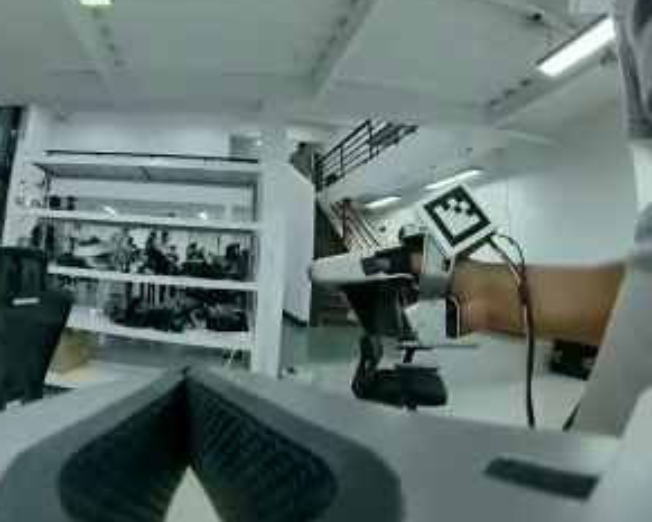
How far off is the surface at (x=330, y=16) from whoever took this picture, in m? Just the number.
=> 2.24
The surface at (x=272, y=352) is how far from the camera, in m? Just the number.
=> 2.74
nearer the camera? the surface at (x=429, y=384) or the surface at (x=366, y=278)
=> surface at (x=366, y=278)
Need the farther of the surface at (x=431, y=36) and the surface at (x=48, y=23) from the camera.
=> surface at (x=431, y=36)
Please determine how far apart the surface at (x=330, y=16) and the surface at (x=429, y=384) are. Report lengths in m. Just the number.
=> 2.65
